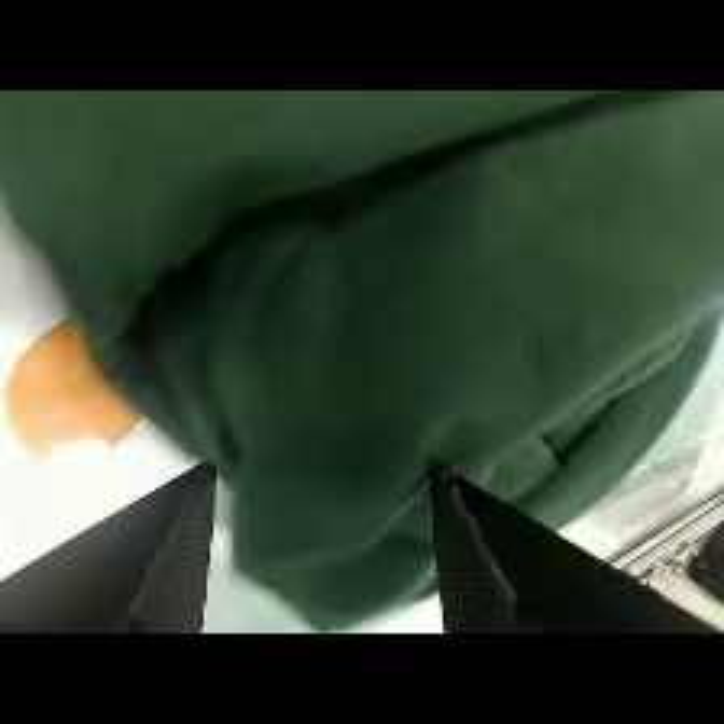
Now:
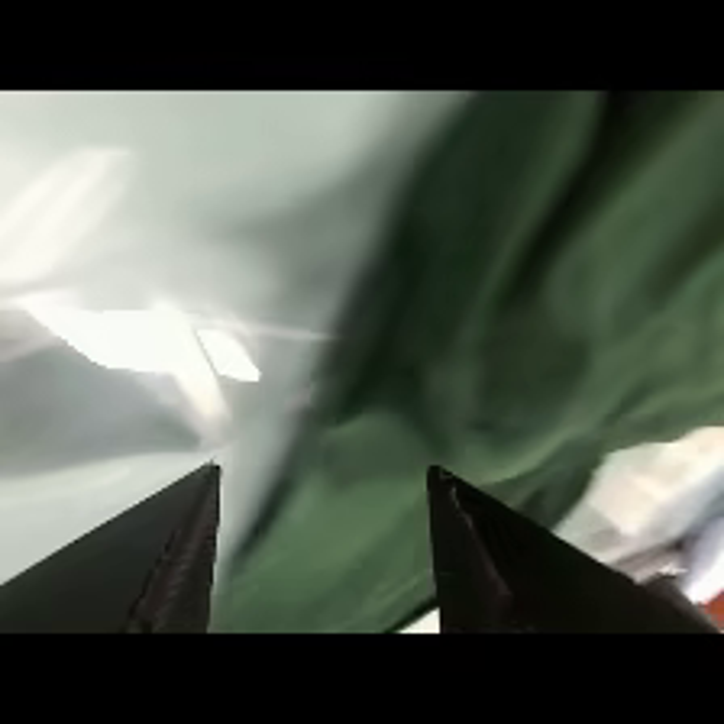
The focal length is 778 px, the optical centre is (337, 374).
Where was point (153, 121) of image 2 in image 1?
out of view
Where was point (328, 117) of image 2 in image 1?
out of view
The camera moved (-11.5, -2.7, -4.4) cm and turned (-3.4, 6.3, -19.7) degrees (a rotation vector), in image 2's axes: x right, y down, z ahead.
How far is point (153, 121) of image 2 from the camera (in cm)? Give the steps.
Same point in image 1: out of view, so can't triangulate
Estimated depth ≈ 12.1 cm
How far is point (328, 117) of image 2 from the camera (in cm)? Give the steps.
Same point in image 1: out of view, so can't triangulate
Estimated depth ≈ 14.0 cm
